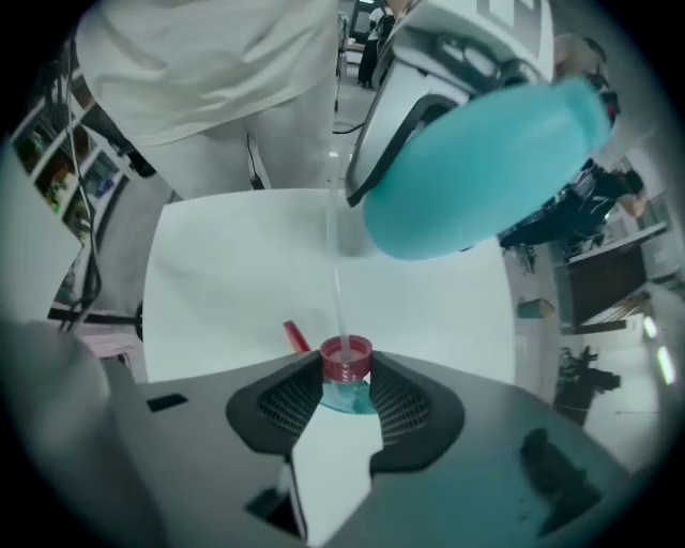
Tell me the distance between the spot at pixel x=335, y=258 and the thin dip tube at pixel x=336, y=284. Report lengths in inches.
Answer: 1.2 inches
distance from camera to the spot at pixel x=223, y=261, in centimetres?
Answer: 16.4 centimetres
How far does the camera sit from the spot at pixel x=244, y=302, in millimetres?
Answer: 160 millimetres
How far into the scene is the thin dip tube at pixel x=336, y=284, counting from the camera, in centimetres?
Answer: 18.4 centimetres
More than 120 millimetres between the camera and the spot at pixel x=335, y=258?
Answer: yes
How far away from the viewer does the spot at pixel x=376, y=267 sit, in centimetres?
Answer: 20.0 centimetres
